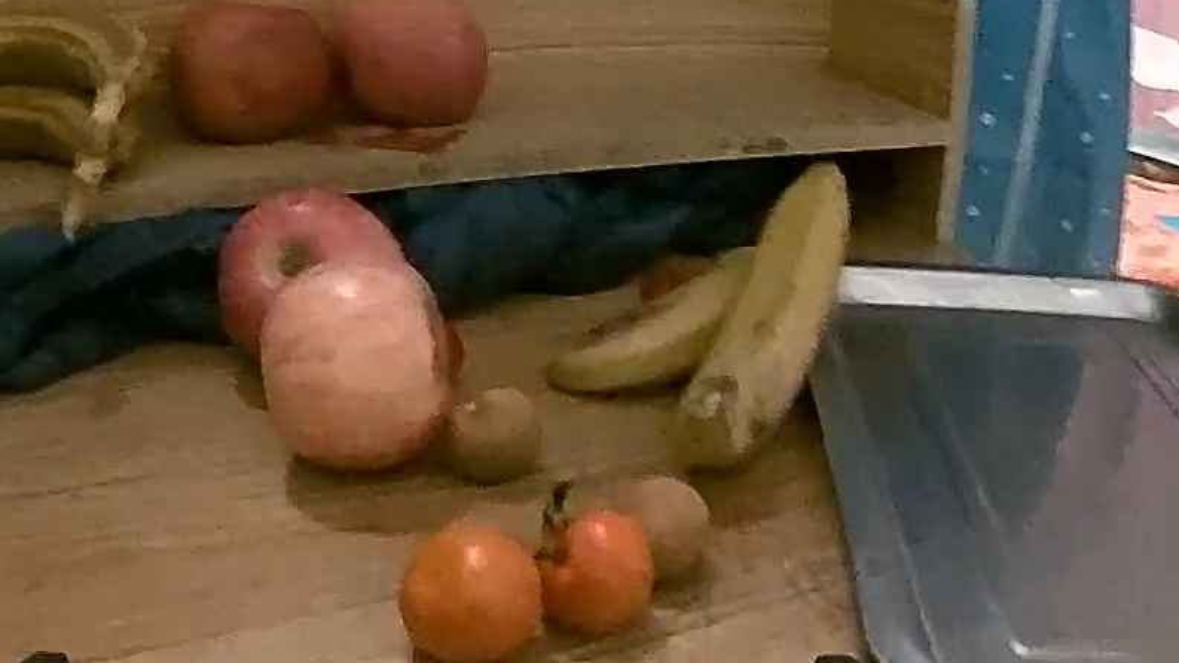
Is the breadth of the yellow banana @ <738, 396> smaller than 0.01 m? No.
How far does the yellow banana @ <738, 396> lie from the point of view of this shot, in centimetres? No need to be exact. 31 cm.
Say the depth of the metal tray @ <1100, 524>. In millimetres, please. 297 mm.
